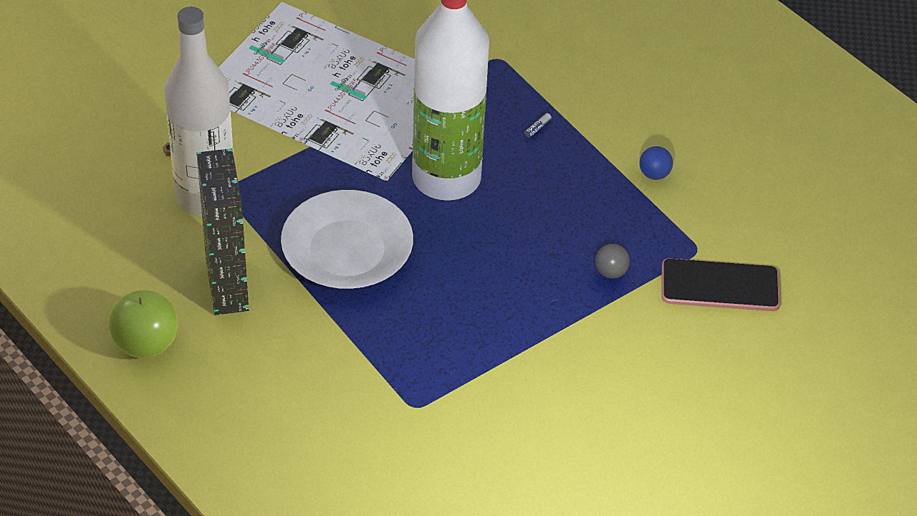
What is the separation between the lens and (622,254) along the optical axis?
255.7 cm

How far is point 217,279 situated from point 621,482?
52.6 centimetres

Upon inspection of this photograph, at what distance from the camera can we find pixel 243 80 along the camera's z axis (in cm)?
278.8

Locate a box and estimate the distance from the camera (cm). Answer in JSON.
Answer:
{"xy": [223, 231], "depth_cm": 241.7}

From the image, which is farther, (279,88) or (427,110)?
(279,88)

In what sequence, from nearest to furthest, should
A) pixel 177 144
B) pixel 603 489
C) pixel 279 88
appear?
pixel 603 489 → pixel 177 144 → pixel 279 88

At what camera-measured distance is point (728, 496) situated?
2378mm

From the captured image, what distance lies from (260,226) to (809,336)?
683mm

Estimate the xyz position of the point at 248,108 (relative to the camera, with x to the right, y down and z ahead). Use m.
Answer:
(-0.274, -0.194, 2.754)

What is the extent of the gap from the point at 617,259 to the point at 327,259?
0.353m

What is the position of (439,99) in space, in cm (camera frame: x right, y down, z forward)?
(-2.3, -19.0, 252.9)

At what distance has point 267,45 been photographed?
9.297 ft

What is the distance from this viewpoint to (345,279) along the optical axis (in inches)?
100.69

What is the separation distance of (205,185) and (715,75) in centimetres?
77.5

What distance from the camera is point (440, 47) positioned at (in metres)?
2.479

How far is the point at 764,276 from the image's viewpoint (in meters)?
2.582

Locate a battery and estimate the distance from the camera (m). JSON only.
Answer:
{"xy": [538, 125], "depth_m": 2.738}

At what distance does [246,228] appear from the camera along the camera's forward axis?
2.619 meters

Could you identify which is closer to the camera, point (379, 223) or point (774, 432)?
point (774, 432)
